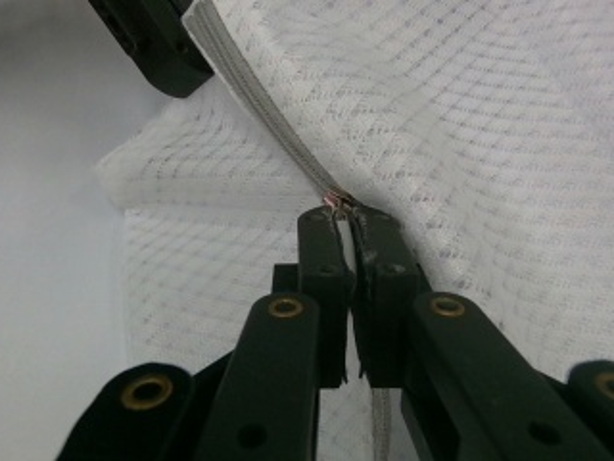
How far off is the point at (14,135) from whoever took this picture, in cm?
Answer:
20.5
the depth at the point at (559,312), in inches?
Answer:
4.3
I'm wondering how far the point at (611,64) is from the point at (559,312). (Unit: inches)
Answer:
3.4
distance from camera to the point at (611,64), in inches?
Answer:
5.3
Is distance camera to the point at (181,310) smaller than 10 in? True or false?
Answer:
True
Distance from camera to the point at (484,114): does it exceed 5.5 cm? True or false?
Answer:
True
